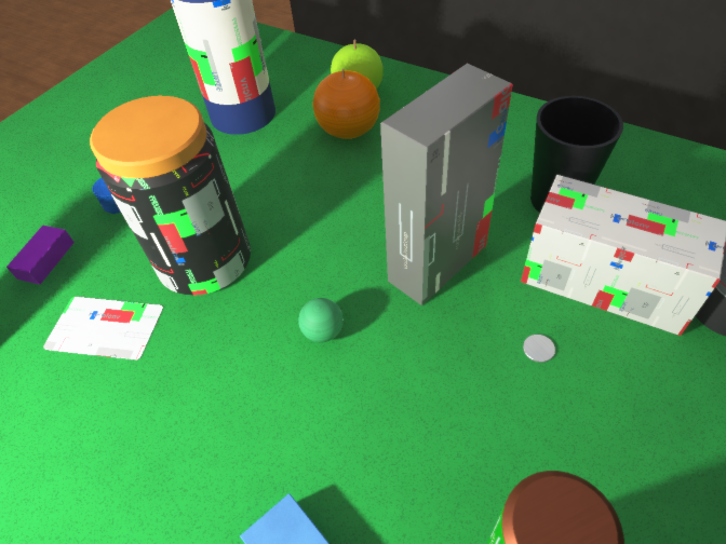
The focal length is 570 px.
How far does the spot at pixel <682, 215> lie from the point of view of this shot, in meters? 0.432 m
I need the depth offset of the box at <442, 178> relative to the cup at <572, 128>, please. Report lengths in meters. -0.133 m
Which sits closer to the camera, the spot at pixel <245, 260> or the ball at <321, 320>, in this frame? The ball at <321, 320>
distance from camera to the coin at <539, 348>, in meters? 0.451 m
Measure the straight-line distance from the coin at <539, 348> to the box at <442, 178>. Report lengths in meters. 0.165 m
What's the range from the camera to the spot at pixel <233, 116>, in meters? 0.627 m
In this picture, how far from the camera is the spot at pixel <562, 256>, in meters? 0.448 m
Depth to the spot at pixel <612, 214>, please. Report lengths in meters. 0.437 m
